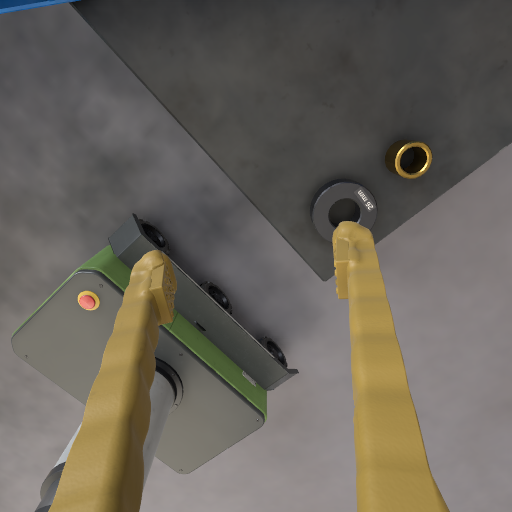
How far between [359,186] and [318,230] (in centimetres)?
4.8

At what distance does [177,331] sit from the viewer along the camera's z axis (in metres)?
0.775

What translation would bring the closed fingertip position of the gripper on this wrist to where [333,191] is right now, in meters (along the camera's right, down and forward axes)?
(0.065, -0.054, 0.095)

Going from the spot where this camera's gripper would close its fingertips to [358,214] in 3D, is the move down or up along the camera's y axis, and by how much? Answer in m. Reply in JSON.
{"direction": "up", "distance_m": 0.037}

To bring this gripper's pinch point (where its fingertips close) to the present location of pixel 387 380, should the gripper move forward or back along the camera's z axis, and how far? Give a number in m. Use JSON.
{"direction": "back", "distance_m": 0.098}

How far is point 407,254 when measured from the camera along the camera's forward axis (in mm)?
922

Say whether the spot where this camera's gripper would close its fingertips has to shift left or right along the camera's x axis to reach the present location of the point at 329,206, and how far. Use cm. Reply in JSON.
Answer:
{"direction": "right", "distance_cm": 6.2}

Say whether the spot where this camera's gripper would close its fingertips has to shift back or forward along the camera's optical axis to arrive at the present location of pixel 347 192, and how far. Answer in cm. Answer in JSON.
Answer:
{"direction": "forward", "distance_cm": 9.5}

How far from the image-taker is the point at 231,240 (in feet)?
3.001

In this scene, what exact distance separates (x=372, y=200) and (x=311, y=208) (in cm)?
5.0

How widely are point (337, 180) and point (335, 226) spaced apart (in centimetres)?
3.8

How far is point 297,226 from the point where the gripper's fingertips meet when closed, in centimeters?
13.4

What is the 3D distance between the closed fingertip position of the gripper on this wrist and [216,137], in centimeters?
14.2

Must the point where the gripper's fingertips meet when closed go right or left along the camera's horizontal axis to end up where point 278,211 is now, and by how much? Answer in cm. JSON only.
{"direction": "right", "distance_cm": 2.2}

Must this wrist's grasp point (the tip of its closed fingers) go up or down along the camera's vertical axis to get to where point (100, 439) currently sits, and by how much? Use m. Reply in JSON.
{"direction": "down", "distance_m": 0.038}

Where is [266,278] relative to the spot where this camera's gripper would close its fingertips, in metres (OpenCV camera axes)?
(0.032, 0.063, 0.783)

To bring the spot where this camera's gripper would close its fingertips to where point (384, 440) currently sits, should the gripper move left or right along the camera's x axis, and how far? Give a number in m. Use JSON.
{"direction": "right", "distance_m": 0.026}

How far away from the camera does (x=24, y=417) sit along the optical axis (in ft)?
3.855

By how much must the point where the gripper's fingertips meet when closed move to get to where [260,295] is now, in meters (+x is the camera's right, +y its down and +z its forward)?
(0.015, 0.115, 0.804)

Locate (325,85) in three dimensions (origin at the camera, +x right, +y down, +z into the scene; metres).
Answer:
(0.054, -0.132, 0.256)
